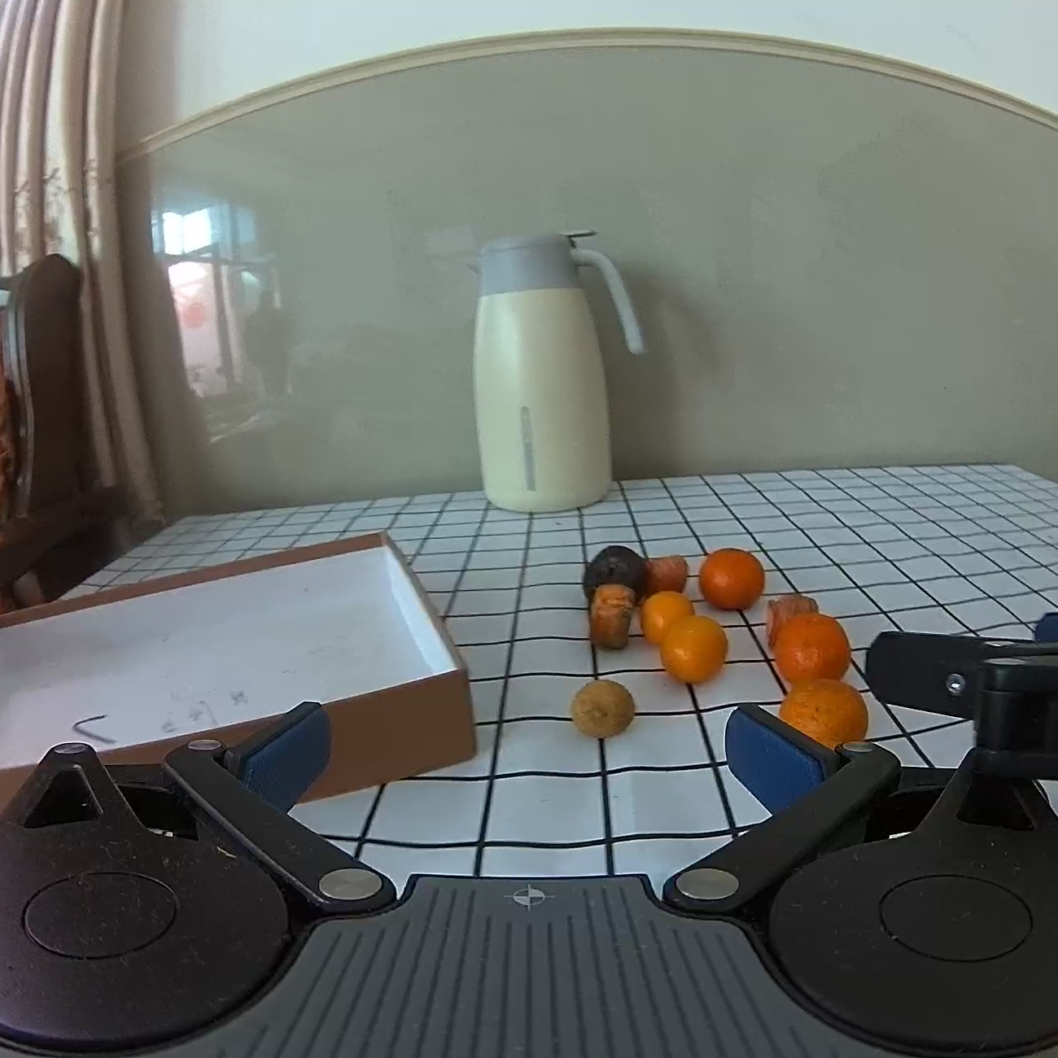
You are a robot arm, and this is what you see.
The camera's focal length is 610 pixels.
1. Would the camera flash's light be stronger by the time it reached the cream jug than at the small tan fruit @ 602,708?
no
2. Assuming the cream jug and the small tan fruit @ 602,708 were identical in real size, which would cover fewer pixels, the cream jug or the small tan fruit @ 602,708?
the cream jug
